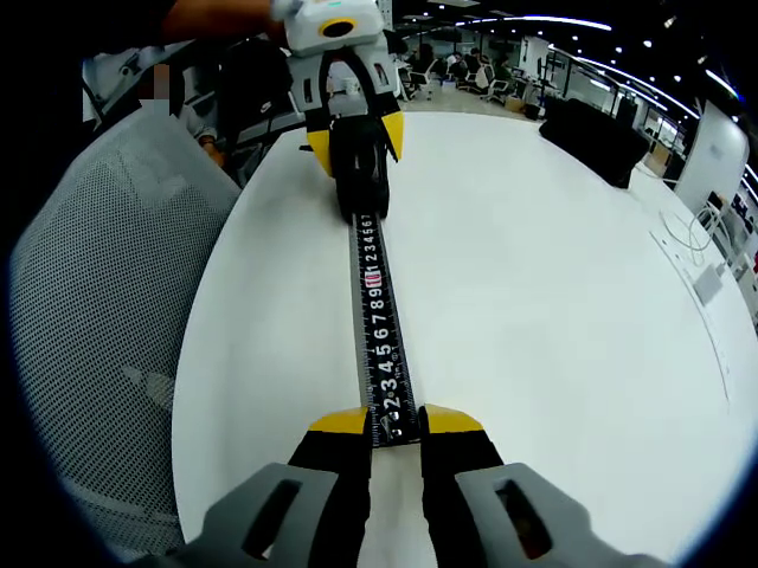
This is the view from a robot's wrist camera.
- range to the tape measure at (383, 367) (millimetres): 129
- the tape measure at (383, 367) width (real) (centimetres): 2.5
